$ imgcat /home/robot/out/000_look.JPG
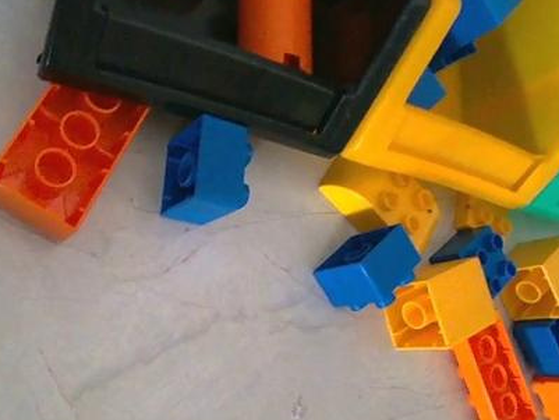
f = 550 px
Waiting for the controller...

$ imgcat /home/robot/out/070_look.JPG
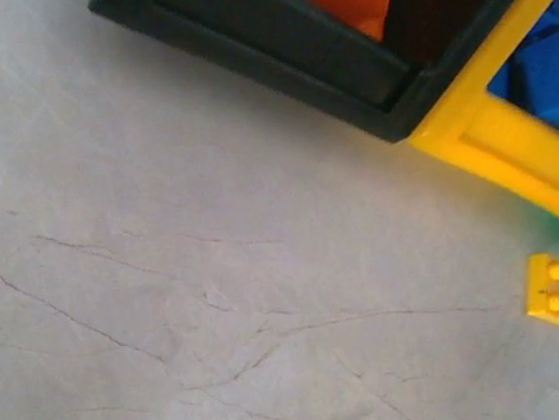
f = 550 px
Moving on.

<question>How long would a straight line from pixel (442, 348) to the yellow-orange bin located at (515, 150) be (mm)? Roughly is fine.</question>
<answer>Approx. 89 mm</answer>
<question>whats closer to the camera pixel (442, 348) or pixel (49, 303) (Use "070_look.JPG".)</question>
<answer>Pixel (49, 303)</answer>
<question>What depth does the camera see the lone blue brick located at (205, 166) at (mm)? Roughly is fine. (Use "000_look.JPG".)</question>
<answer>Approx. 191 mm</answer>
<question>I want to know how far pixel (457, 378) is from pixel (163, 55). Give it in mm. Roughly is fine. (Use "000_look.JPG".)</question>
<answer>Approx. 215 mm</answer>
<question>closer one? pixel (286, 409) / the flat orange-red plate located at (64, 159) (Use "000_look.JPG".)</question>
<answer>The flat orange-red plate located at (64, 159)</answer>
